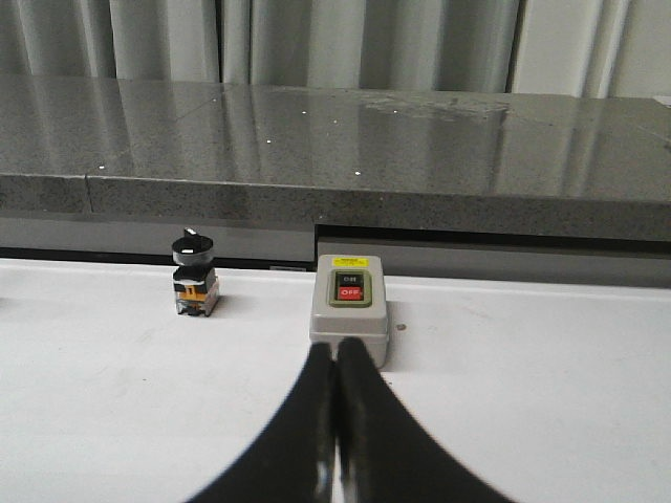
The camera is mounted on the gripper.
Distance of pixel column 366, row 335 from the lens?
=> ~38.6 centimeters
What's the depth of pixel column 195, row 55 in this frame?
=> ~104.5 centimeters
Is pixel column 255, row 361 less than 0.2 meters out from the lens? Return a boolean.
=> false
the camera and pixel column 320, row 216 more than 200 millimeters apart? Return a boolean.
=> true
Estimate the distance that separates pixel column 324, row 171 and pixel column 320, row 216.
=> ~5.9 centimeters
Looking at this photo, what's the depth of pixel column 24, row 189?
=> ~51.3 centimeters
